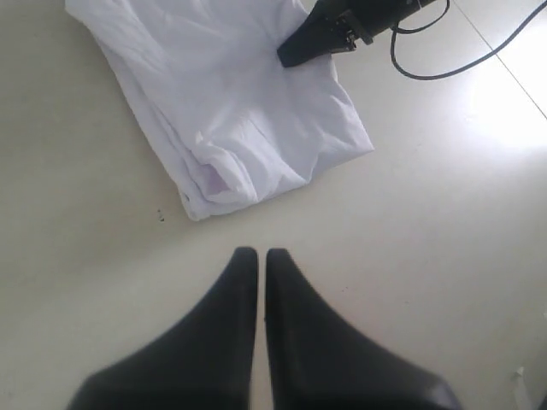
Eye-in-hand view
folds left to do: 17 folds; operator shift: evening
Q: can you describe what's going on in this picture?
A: a piece of white fabric lies bunched up on a pale, smooth surface, with a black device with a cable touching it near the top. two dark gripper fingers reach in from the bottom edge. the rest of the surface is mostly empty.
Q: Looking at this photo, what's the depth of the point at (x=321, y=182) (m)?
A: About 0.456 meters
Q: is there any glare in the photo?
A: yes, there's a bright patch of glare on the surface at the upper right.
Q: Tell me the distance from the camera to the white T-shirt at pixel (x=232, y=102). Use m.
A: About 0.413 meters
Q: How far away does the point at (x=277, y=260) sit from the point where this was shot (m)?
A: About 0.102 meters
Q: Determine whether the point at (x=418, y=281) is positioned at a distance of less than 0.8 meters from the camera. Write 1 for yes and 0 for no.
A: 1
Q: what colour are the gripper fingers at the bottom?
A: black or very dark grey
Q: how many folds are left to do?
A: 17 folds
